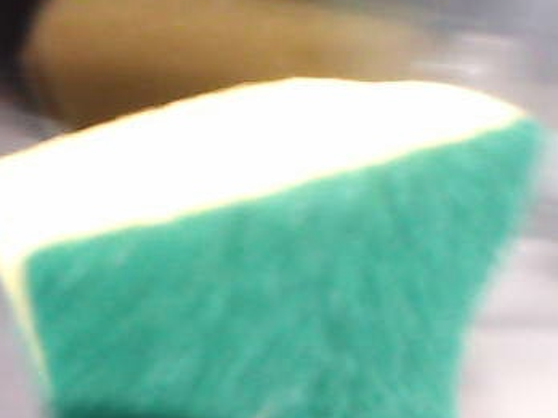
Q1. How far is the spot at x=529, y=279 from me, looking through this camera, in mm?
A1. 1003mm

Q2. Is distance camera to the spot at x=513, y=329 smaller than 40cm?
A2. no

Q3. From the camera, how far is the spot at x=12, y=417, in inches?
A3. 27.6in

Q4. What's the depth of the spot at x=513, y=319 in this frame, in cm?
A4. 93.8cm

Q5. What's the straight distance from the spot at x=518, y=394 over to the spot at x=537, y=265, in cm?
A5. 25.7cm

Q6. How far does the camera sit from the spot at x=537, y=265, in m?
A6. 1.030m

